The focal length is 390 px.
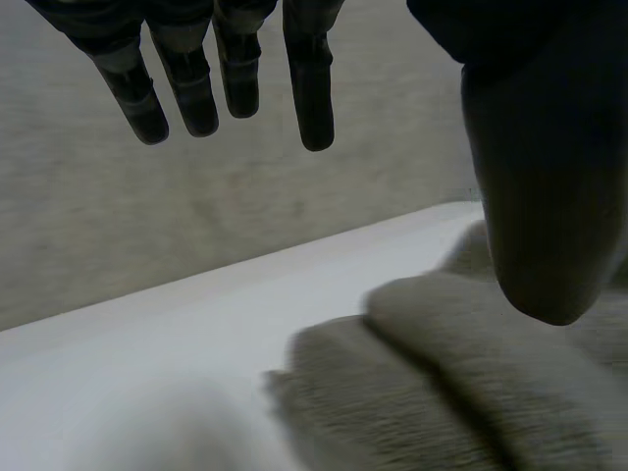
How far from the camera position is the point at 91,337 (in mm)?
428

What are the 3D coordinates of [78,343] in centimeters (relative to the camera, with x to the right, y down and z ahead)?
(-25.5, 11.4, 41.3)

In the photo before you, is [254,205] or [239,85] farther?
[254,205]

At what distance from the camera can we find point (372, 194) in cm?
85.4

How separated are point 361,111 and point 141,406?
27.96 inches

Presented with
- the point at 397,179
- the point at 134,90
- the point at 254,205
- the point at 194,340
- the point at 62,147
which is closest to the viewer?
the point at 134,90

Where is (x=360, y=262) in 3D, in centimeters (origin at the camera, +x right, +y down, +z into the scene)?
(6.5, 3.4, 55.2)

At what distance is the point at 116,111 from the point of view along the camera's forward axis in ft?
1.881

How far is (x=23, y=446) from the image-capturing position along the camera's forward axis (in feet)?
0.804

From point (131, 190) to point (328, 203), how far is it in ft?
1.210

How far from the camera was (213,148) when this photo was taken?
0.658 m

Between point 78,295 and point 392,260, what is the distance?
0.463 m

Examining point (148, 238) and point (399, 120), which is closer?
point (148, 238)

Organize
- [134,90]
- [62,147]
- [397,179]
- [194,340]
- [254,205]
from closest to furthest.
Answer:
[134,90] < [194,340] < [62,147] < [254,205] < [397,179]

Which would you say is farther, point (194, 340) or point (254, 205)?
point (254, 205)

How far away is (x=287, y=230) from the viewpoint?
2.450 ft

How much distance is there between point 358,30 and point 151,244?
1.946 ft

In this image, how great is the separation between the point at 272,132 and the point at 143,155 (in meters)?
0.230

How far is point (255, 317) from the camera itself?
1.314 feet

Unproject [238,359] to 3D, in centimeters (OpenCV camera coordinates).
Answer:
(-6.2, 9.9, 31.5)

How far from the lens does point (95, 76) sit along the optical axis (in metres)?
0.555

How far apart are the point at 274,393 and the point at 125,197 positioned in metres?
0.458

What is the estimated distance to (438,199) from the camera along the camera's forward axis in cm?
97.1
